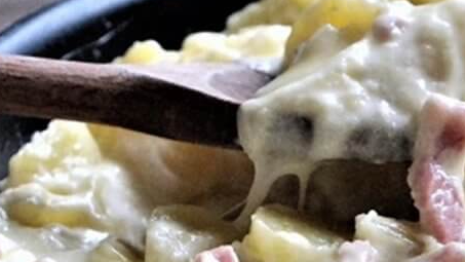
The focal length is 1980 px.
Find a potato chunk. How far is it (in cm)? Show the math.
Position in the image: (291, 242)
Opposite edges: (250, 228), (336, 260)
Apparent size = √((336 − 250)² + (260 − 228)²) = 92 px
True size ≈ 2.1 cm
Depth = focal length × true size / apparent size = 1980 × 2.1 / 92 = 45.2 cm
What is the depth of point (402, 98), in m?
0.46
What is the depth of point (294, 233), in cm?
45.4
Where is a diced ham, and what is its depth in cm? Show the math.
Position in the image: (441, 166)
Opposite edges: (438, 240), (446, 97)
Apparent size = √((446 − 438)² + (240 − 97)²) = 143 px
True size ≈ 3.3 cm
Depth = focal length × true size / apparent size = 1980 × 3.3 / 143 = 45.7 cm
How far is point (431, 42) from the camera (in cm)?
46.6
